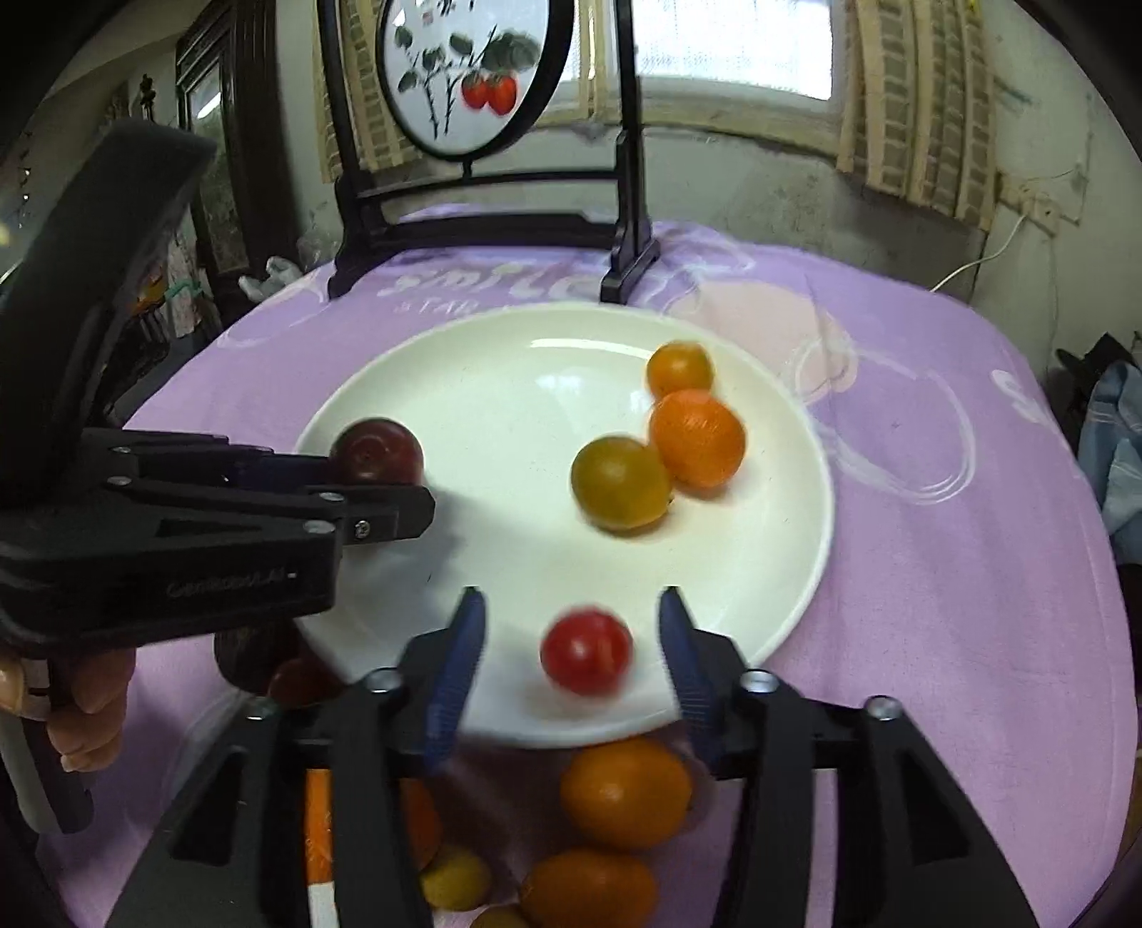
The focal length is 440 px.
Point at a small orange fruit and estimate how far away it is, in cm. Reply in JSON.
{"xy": [699, 440], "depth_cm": 17.7}
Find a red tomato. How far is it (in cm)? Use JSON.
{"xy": [584, 655], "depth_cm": 13.0}
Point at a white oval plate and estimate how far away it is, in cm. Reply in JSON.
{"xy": [501, 397], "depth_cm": 25.5}
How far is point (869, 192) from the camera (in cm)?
60.8
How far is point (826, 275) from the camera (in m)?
0.350
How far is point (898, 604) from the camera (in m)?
0.150
